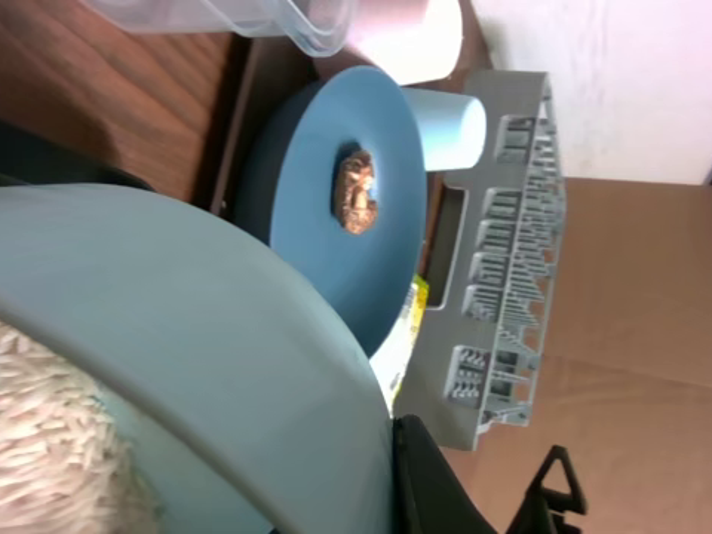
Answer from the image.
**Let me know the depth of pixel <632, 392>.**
I'd say 959 mm.

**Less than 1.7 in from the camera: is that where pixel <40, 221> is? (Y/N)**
N

